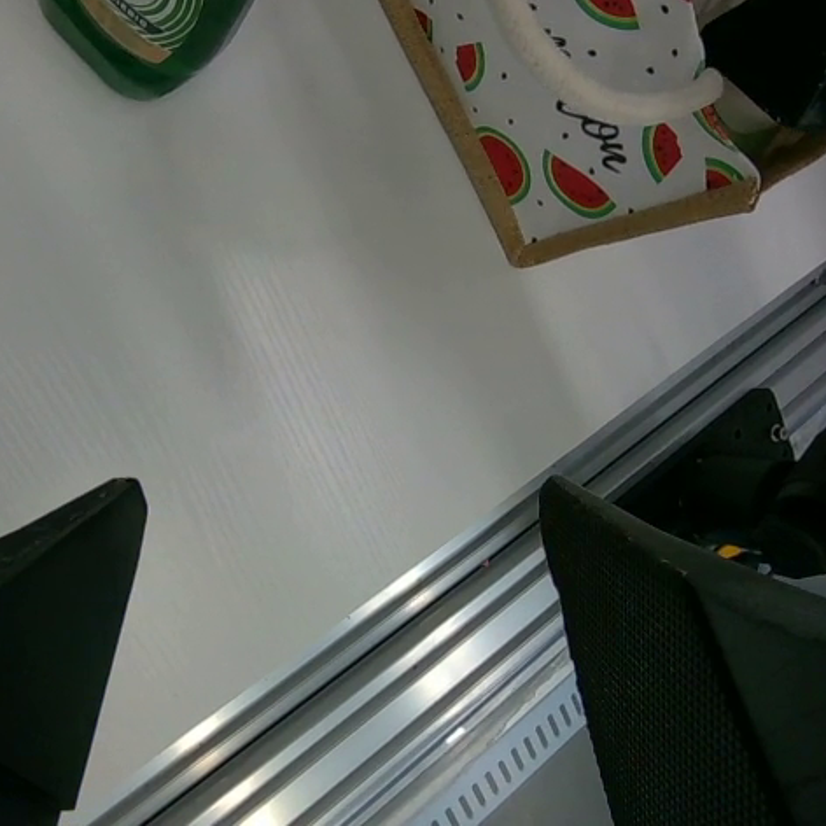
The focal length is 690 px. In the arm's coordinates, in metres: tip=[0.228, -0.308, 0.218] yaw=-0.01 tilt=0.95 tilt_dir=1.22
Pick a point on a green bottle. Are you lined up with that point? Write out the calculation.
Green bottle: pixel (144, 37)
Spot straight below the gripper: (163, 449)
Error right in the picture ≈ -0.020 m
Error up in the picture ≈ 0.166 m
Picture right, in the arm's axes = (cos(yaw), sin(yaw)) = (cos(-0.01), sin(-0.01)) = (1.000, -0.010)
Picture up, in the arm's axes = (-sin(yaw), cos(yaw)) = (0.010, 1.000)
Move = error right × picture right + error up × picture up = -0.020 × (1.000, -0.010) + 0.166 × (0.010, 1.000) = (-0.018, 0.166) m
Goal = tip + move = (0.228, -0.308) + (-0.018, 0.166) = (0.210, -0.142) m
Distance to move = √((-0.018)² + 0.166²) = 0.167 m
Lined up (within 0.02 m)? 0.167 ≥ 0.02, so no
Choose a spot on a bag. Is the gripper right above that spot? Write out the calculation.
Bag: pixel (573, 95)
Spot straight below the gripper: (163, 449)
Error right in the picture ≈ 0.160 m
Error up in the picture ≈ 0.160 m
Picture right, in the arm's axes = (cos(yaw), sin(yaw)) = (cos(-0.01), sin(-0.01)) = (1.000, -0.010)
Picture up, in the arm's axes = (-sin(yaw), cos(yaw)) = (0.010, 1.000)
Move = error right × picture right + error up × picture up = 0.160 × (1.000, -0.010) + 0.160 × (0.010, 1.000) = (0.162, 0.158) m
Goal = tip + move = (0.228, -0.308) + (0.162, 0.158) = (0.390, -0.150) m
Distance to move = √(0.162² + 0.158²) = 0.226 m
Lined up (within 0.02 m)? 0.226 ≥ 0.02, so no
